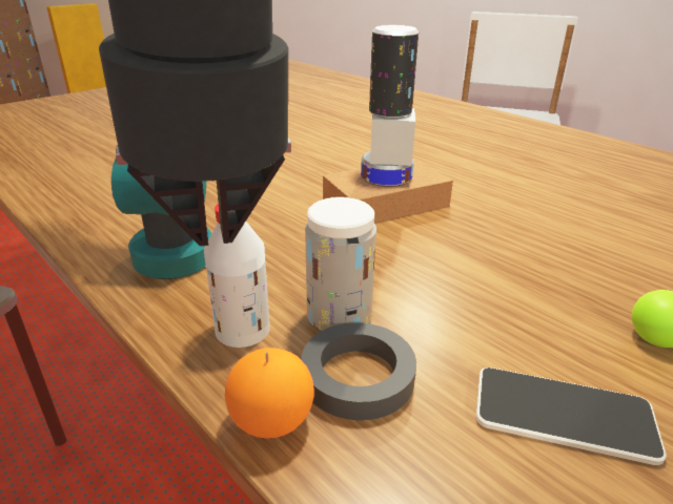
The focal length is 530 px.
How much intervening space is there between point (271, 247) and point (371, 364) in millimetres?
276

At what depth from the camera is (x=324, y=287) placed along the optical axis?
563 mm

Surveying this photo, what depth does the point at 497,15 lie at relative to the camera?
2201 millimetres

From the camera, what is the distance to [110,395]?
1.494 metres

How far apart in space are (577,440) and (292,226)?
1.632ft

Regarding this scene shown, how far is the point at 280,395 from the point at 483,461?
0.184 meters

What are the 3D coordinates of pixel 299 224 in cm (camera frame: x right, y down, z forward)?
(-5.8, -4.4, 82.8)

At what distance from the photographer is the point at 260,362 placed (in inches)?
17.88

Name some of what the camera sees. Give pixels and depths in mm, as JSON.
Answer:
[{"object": "box", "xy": [392, 141], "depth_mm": 804}, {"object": "can", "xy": [392, 70], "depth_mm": 751}, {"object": "phone", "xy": [569, 415], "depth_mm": 490}]

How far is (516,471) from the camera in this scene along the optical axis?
1.468 ft

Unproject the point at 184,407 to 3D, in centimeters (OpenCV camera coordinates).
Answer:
(-14.5, 14.9, 50.7)

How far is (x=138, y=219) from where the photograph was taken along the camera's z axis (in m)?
0.836

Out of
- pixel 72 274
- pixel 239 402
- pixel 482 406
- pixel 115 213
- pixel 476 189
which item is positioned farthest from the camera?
pixel 476 189

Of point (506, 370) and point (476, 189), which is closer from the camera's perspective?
point (506, 370)

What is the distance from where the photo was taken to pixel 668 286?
0.689 m

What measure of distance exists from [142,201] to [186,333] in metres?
0.175

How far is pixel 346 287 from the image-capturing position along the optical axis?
0.559m

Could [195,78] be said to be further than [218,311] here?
No
